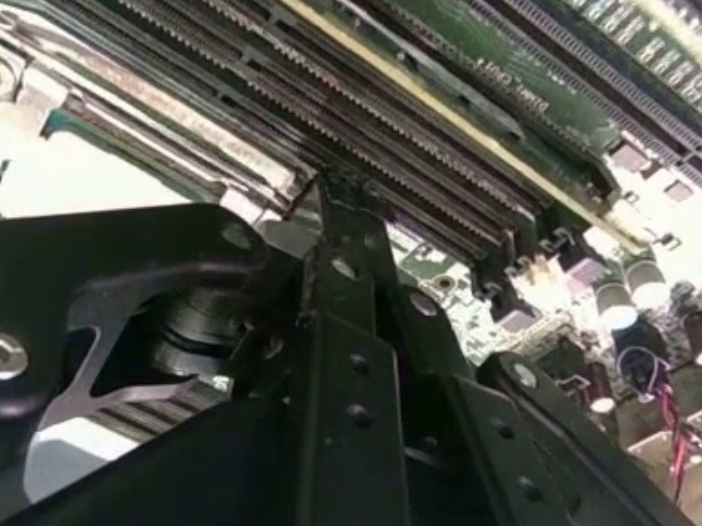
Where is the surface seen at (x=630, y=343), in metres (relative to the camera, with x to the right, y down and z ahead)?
(0.070, 0.020, 0.187)

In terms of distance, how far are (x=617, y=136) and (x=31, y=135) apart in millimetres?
124

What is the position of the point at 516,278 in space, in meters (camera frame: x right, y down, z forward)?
(0.036, 0.003, 0.161)

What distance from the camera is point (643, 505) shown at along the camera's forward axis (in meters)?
0.10

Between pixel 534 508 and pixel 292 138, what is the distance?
0.10 metres

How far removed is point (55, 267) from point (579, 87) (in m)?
0.10

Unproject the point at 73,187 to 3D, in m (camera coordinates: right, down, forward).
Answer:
(-0.063, -0.017, 0.159)

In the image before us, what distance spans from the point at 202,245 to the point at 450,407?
4.2cm

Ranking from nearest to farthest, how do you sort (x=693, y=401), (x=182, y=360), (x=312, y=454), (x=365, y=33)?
(x=312, y=454), (x=182, y=360), (x=365, y=33), (x=693, y=401)

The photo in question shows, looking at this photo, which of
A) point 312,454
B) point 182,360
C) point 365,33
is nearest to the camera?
point 312,454

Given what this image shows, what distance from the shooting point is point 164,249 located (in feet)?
0.32

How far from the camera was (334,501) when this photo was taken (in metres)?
0.07

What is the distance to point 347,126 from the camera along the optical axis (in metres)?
0.15

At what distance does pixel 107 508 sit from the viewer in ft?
0.21

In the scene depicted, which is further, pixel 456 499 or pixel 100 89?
pixel 100 89

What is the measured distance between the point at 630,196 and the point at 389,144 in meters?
0.05

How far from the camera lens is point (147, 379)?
10.4cm

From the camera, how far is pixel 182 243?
10.1 centimetres

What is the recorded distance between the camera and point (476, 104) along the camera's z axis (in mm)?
142

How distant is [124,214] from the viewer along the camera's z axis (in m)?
0.10

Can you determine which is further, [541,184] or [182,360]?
[541,184]

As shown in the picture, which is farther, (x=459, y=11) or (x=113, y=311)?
(x=459, y=11)

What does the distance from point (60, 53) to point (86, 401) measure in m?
0.08
